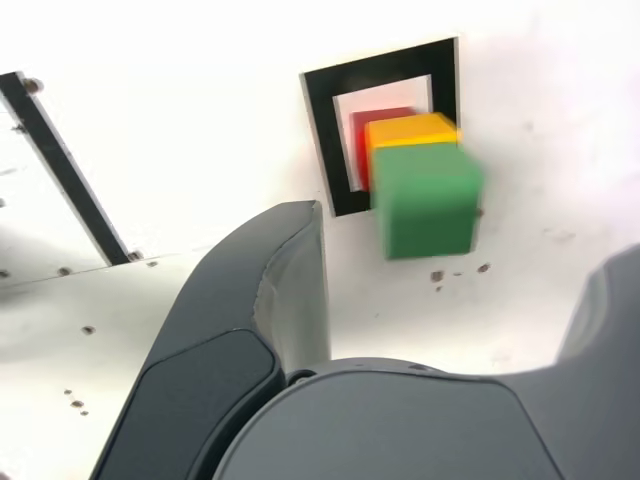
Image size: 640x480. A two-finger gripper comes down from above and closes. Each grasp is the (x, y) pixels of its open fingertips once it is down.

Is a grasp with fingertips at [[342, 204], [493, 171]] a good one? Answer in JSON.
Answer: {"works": true}

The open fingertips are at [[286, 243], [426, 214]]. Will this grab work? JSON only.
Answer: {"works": false, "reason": "finger_hits_object"}

